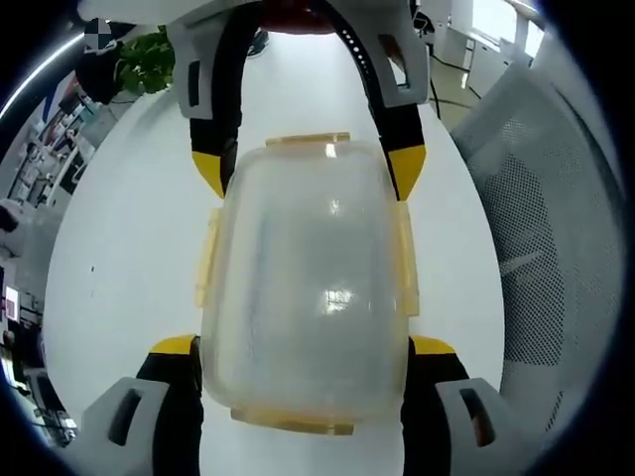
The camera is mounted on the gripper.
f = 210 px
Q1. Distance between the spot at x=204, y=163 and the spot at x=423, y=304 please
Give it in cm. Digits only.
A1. 19.3

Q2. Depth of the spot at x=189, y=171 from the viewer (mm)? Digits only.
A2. 261

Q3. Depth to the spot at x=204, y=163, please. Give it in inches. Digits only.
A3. 4.4

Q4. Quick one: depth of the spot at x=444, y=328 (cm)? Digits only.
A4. 14.1

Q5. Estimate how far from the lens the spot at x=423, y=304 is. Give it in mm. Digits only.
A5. 153

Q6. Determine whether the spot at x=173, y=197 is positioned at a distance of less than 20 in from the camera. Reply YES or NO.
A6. YES

